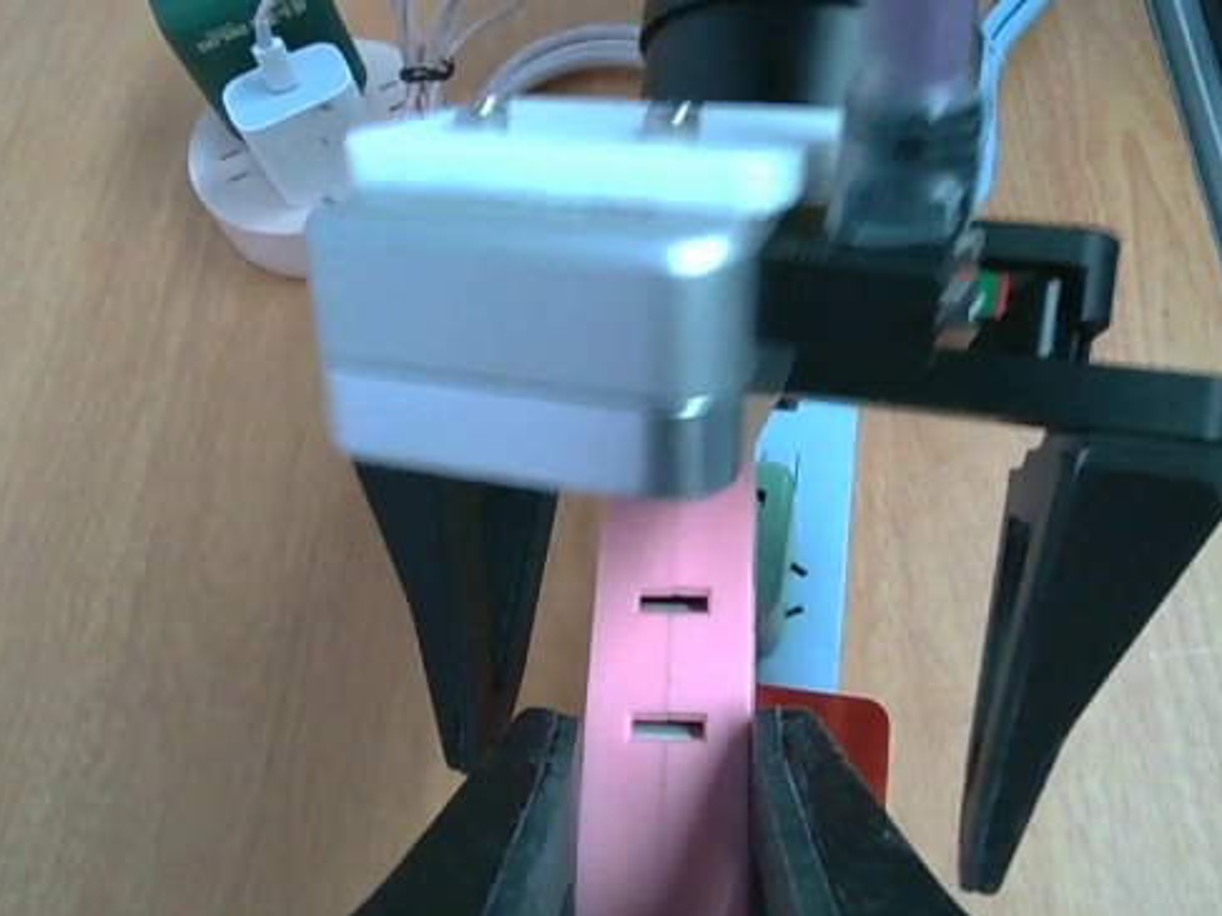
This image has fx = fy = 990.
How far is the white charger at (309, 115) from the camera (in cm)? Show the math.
Actual size ≈ 4.2 cm
Edges: (254, 153), (356, 85)
Size in pixels = √((356 − 254)² + (153 − 85)²) = 123 px
Distance = focal length × actual size / size in pixels = 990 × 4.2 / 123 = 33.8 cm
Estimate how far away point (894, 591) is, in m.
0.306
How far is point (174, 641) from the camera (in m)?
0.317
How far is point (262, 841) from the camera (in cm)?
28.7
